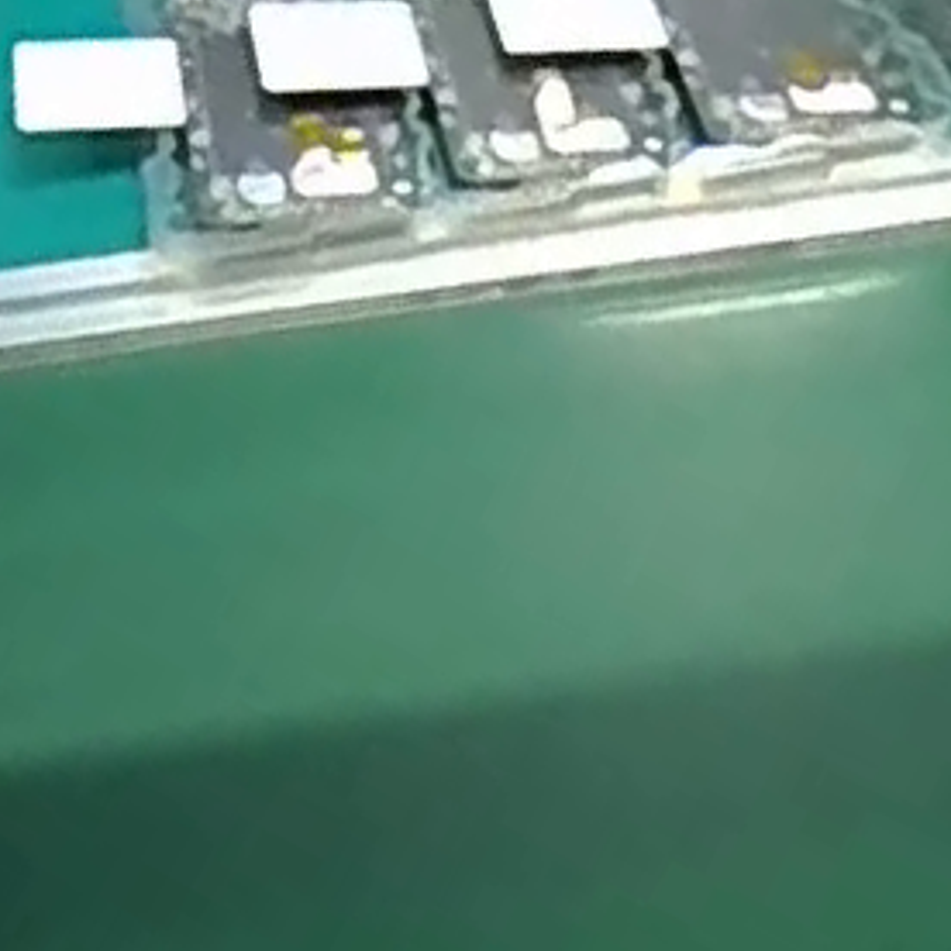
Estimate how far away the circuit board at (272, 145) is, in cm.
69.3
